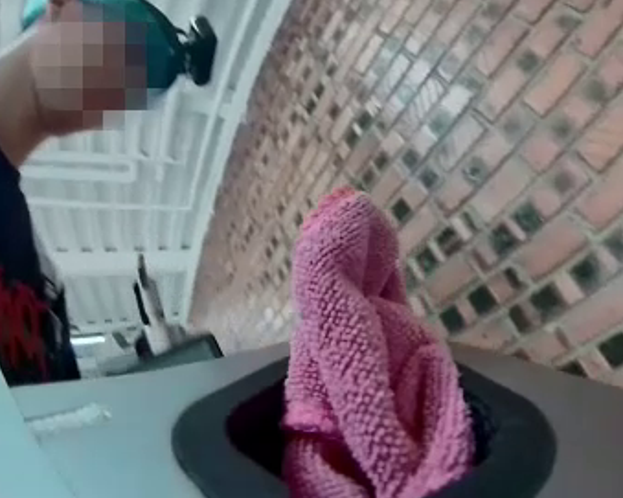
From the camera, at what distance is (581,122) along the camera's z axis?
259mm

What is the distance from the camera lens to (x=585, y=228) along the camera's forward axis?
0.282m

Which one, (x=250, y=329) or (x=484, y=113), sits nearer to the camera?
(x=484, y=113)

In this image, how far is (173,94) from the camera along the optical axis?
4.411 feet

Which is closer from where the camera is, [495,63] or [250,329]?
[495,63]

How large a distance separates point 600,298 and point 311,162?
79.7cm

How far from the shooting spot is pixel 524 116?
0.331m

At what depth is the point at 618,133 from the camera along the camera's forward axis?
21.8 cm

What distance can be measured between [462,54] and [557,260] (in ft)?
1.380

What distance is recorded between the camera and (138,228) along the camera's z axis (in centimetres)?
255.7

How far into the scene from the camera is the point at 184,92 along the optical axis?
56.56 inches

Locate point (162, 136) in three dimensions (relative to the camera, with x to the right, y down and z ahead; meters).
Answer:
(-0.920, -0.633, 1.552)

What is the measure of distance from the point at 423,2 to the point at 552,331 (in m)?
0.726

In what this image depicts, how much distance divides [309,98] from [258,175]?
0.471 m

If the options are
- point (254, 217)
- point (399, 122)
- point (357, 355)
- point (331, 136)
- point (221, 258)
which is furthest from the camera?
point (221, 258)

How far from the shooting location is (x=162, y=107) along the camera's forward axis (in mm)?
1420

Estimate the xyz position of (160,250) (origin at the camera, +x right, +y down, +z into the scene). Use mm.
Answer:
(-1619, 56, 2959)

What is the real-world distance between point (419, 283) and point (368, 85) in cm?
50.5

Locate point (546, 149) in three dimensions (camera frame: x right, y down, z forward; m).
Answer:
(0.357, -0.143, 0.312)

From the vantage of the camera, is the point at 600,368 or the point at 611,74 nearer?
the point at 611,74

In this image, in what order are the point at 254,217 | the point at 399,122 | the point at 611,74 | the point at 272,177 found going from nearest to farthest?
the point at 611,74
the point at 399,122
the point at 272,177
the point at 254,217

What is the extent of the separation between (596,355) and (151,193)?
7.823 ft

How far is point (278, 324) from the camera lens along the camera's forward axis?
114.1cm
